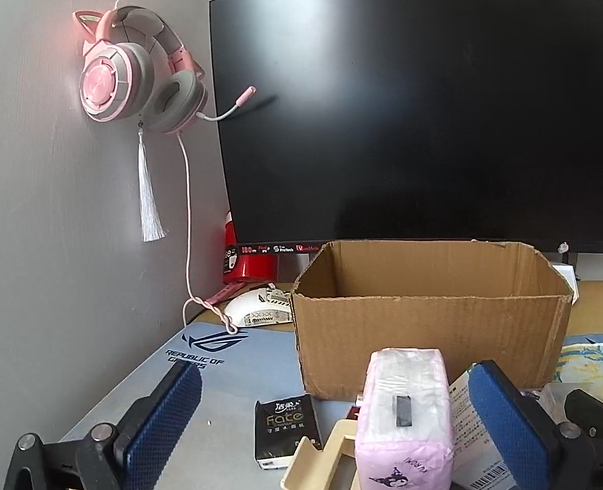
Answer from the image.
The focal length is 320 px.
(1) Would you say pixel (367,463) is behind the cardboard box at (430,315), depth-wise, from the camera's view?
Solution: nope
(2) Where along the depth axis is pixel (414,407), counting from the camera in centimeters?
Solution: 10.6 cm
(3) Give me the depth of pixel (395,390). Give it in centimeters.
Solution: 11.8 cm
